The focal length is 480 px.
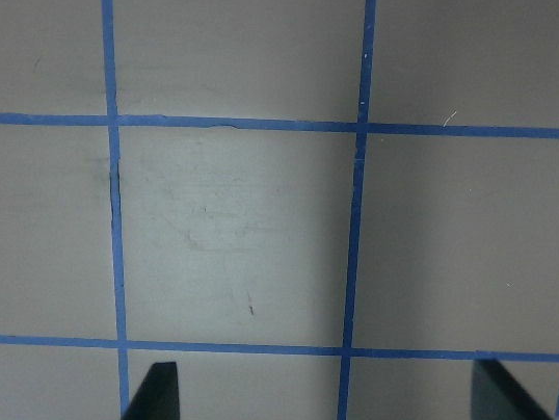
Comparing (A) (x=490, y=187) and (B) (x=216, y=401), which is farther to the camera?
(B) (x=216, y=401)

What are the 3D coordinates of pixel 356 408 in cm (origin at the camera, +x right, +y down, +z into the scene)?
(8.6, 21.9, 53.7)

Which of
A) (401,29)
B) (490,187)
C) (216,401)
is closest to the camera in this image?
(401,29)

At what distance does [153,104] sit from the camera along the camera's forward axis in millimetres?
461

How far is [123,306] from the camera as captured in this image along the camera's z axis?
513 millimetres

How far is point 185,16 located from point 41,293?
0.321 m

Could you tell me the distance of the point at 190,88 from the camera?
456 millimetres

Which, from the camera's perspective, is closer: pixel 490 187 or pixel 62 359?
pixel 490 187

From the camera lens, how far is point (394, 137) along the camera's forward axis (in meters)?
0.463

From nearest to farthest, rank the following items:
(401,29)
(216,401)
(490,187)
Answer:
1. (401,29)
2. (490,187)
3. (216,401)

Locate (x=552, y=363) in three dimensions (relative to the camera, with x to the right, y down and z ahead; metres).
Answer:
(0.295, 0.166, 0.518)

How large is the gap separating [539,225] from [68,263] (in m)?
0.483

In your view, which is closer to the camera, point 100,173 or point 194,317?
point 100,173

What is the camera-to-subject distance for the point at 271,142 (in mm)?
467

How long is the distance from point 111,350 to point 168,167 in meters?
0.213

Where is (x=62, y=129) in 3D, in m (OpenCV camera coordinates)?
(-0.211, -0.079, 0.469)

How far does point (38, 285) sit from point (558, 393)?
572 mm

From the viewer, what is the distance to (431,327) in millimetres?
511

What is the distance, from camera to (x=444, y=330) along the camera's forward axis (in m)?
0.512

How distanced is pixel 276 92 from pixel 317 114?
4.4 centimetres

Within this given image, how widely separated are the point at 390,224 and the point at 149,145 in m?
0.252

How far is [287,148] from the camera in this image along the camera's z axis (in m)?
0.468

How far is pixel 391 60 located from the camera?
0.446 m
